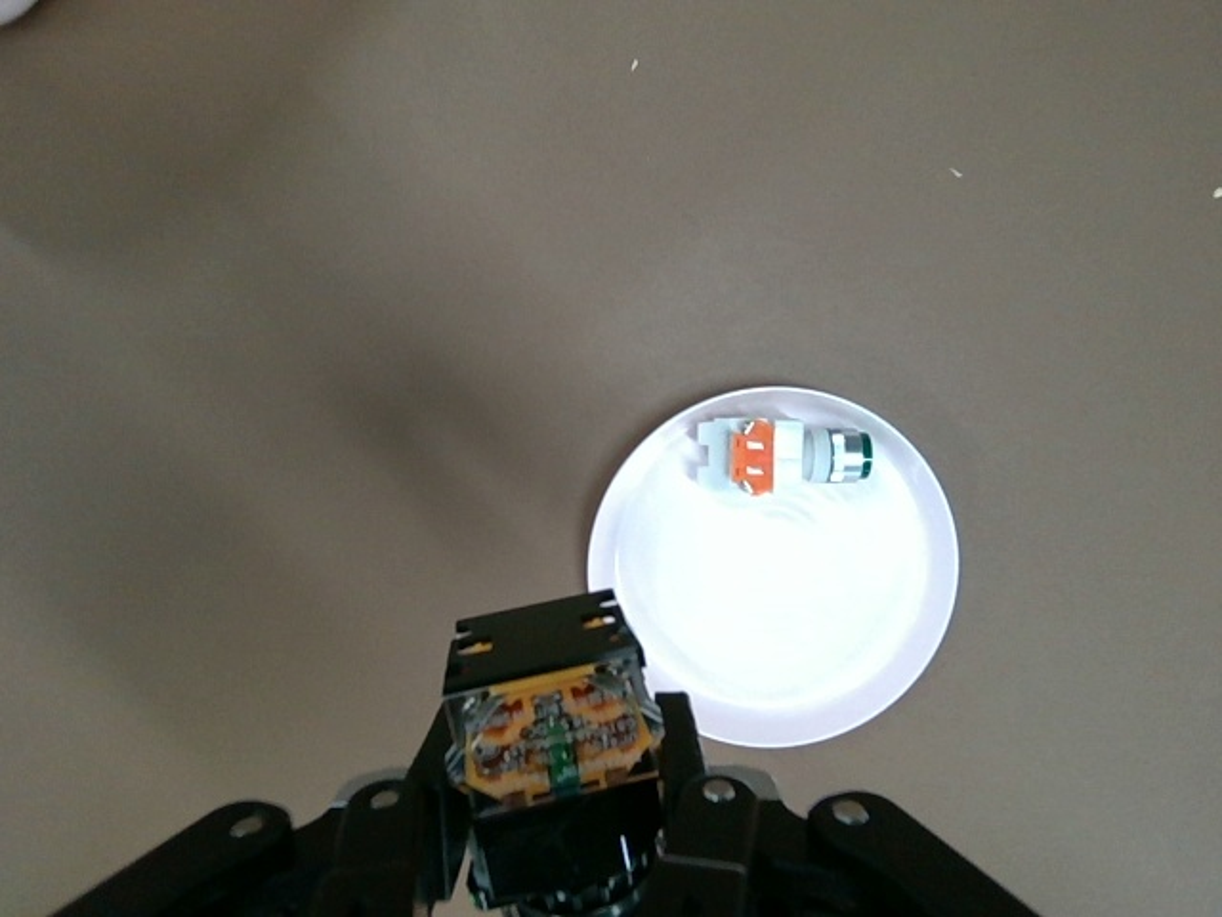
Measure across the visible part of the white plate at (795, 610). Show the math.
Physical size ≈ 18.6 cm
Edges: (689, 407), (872, 716)
Size in the image = √((872 - 689)² + (716 - 407)²) = 359 px
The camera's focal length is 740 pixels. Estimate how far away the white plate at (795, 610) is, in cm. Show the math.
Distance = focal length × physical size / size in the image = 740 × 18.6 / 359 = 38.3 cm
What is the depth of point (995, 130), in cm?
36.1
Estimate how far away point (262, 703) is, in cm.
40.0
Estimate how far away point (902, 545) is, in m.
0.377
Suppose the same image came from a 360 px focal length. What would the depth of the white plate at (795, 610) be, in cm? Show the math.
Distance = focal length × physical size / size in the image = 360 × 18.6 / 359 = 18.7 cm
